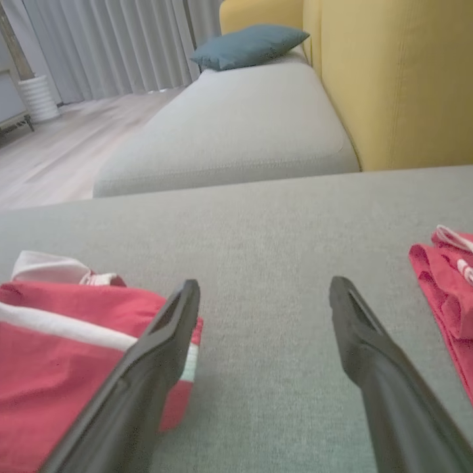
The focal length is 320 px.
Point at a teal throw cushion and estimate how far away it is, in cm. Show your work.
Location: (249, 46)
Edges: (197, 63), (301, 30)
Apparent size = sqrt((301 - 197)^2 + (63 - 30)^2) = 109 px
Physical size ≈ 53.5 cm
Depth = focal length * physical size / apparent size = 320 * 53.5 / 109 = 157.1 cm
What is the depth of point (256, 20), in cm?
235.1
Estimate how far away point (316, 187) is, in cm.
40.9
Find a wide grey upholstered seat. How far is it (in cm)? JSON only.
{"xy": [257, 237], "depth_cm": 32.5}
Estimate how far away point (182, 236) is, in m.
0.348
